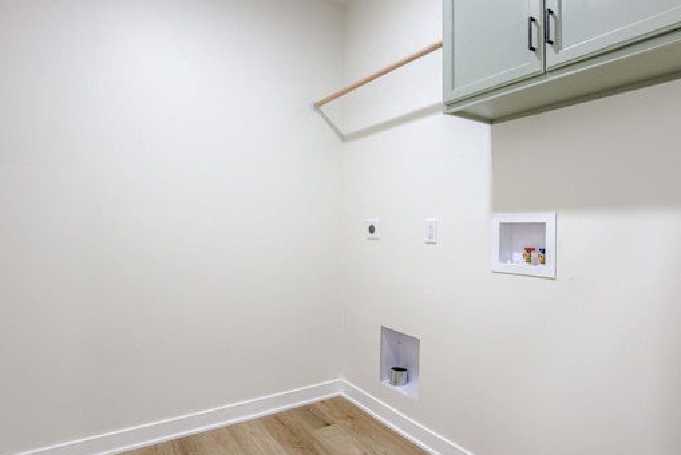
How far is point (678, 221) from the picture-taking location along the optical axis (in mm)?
1186

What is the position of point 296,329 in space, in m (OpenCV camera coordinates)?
(-0.28, 0.66, 2.58)

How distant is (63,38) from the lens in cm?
192

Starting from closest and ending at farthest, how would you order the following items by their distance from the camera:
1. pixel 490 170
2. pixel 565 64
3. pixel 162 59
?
pixel 565 64
pixel 490 170
pixel 162 59

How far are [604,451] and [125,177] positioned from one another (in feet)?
7.76

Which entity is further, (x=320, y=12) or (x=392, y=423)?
(x=320, y=12)

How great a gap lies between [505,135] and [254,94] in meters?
1.48

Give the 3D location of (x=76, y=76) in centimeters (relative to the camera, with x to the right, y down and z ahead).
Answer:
(-126, -72, 195)

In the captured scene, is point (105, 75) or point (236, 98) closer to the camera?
point (105, 75)

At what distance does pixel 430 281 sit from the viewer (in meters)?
2.06

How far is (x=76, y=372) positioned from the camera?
1.95m

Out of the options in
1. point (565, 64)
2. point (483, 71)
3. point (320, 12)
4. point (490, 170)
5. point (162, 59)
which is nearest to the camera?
point (565, 64)

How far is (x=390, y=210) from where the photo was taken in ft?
7.67

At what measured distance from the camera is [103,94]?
201cm

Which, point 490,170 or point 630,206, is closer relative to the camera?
point 630,206

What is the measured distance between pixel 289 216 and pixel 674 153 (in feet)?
6.26

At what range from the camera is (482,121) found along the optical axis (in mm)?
1746

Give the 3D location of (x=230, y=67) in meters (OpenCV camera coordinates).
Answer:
(-0.64, -0.93, 2.36)

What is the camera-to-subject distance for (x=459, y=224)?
1.89 meters

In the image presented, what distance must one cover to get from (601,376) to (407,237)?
1.10 m

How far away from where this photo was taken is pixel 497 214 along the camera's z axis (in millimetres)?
1724

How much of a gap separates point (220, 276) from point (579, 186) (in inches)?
72.6

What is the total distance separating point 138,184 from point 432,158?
1523mm
